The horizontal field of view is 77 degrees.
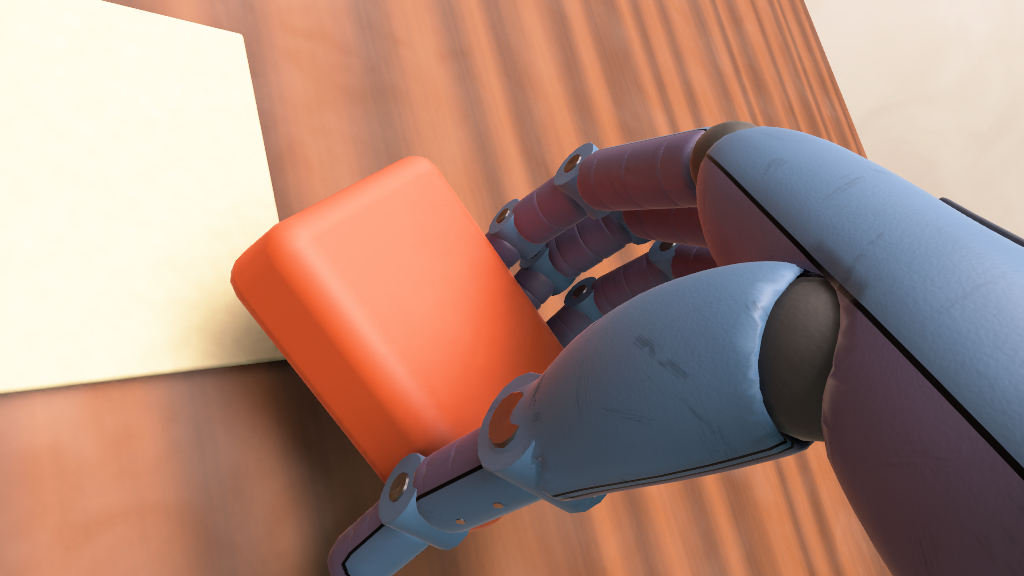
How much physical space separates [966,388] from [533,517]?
0.687 feet

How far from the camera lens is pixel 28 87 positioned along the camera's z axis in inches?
7.02

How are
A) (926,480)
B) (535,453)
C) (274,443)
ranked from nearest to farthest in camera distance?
1. (926,480)
2. (535,453)
3. (274,443)

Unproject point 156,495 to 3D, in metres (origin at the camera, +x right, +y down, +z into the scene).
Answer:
(-0.094, 0.055, 0.170)

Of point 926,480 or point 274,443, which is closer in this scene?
point 926,480

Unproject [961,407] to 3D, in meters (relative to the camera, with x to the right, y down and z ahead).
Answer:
(0.044, 0.012, 0.063)

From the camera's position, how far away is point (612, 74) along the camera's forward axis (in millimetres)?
417

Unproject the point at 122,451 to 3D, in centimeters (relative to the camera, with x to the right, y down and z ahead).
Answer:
(-10.1, 4.3, 16.8)

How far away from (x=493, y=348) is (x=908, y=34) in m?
2.829

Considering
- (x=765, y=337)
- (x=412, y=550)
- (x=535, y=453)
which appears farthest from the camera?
(x=412, y=550)

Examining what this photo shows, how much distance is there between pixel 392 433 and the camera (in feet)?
0.498

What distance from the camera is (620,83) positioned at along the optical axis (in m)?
0.420

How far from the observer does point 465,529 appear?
14.1cm

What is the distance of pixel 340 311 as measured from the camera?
14.5cm

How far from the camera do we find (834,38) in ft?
8.435

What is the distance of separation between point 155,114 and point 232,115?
0.025 meters

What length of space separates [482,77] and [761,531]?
0.948 feet

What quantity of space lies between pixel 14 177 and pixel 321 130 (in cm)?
10.0

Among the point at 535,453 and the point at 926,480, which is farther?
the point at 535,453

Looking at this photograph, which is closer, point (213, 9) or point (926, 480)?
point (926, 480)

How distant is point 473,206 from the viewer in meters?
0.288

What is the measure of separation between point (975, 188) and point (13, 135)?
276.1cm

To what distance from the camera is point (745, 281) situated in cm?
8.8
